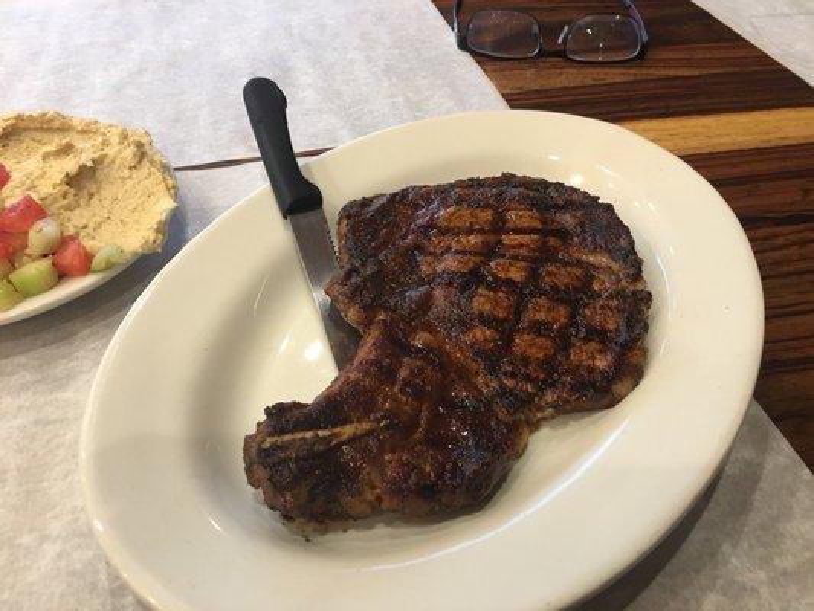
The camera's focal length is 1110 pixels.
**Estimate the distance from the camera to the steak knife. In cm, please.**
61.3

**Tell me the distance from the viewpoint to the eyeglass lens near (503, 34). In cm, please.**
83.9

**Quick one: depth of the grilled steak near (455, 345) (cm)?**
52.6

**Out of the black knife handle and the point at (744, 286), which one is the farther away?**
black knife handle

**From the camera's point of view, is the point at (417, 347) more than 90 cm away? Answer yes or no.**
No

**depth from camera for the point at (237, 29)
In cm, please.**
90.0

**How far from the camera would you say the point at (408, 23) is (cm)?**
88.9

**What distance separates the eyeglass lens near (503, 34) from the black knife handle near (278, 147) (cm)?**
27.5

